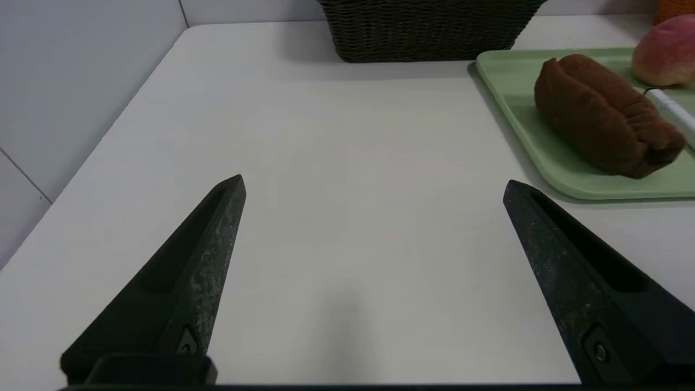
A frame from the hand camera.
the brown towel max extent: 13.6 centimeters.
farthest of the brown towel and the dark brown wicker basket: The dark brown wicker basket.
